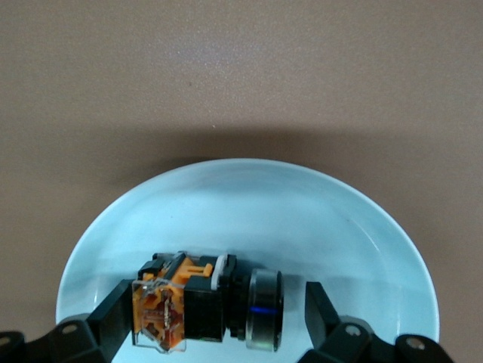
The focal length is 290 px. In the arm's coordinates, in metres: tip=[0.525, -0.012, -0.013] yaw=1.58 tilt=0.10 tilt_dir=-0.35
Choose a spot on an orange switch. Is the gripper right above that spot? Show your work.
Orange switch: at (177, 302)
Going straight down, the gripper lands at: (224, 289)
Gap right in the image ~ -0.016 m
Gap up in the image ~ 0.016 m (as if seen from straight overhead; perspective puts the point's pixel below the landing spot)
Image right, in the arm's axes = (cos(yaw), sin(yaw)) = (cos(1.58), sin(1.58)) = (-0.009, 1.000)
Image up, in the arm's axes = (-sin(yaw), cos(yaw)) = (-1.000, -0.009)
Move = gap right * image right + gap up * image up = -0.016 * (-0.009, 1.000) + 0.016 * (-1.000, -0.009) = (-0.016, -0.016) m
Goal = tip + move = (0.525, -0.012) + (-0.016, -0.016) = (0.509, -0.028) m
Distance to move = sqrt((-0.016)**2 + (-0.016)**2) = 0.023 m
Lined up (within 0.02 m)? 0.023 >= 0.02, so no
